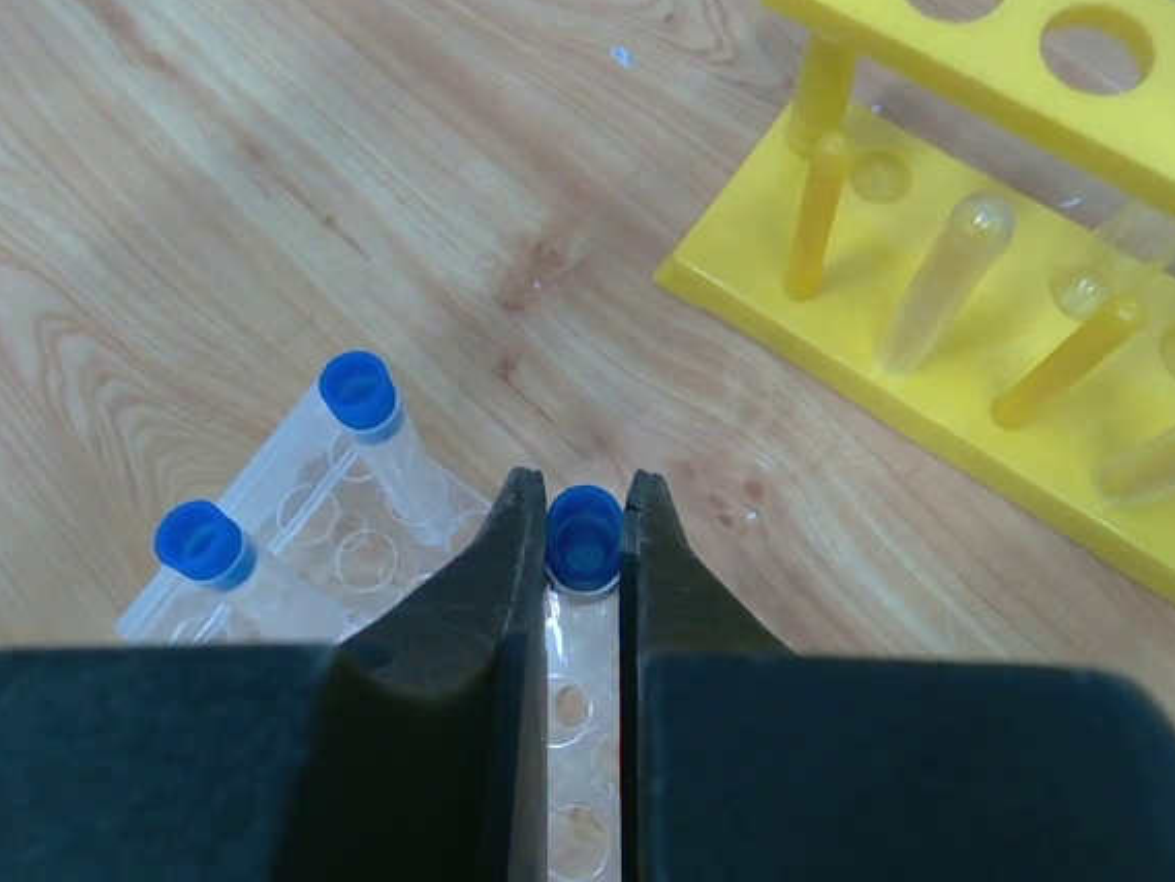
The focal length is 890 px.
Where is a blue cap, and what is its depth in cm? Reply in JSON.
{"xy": [205, 550], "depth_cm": 15.8}
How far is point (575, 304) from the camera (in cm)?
26.2
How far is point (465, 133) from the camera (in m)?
0.283
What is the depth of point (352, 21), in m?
0.300
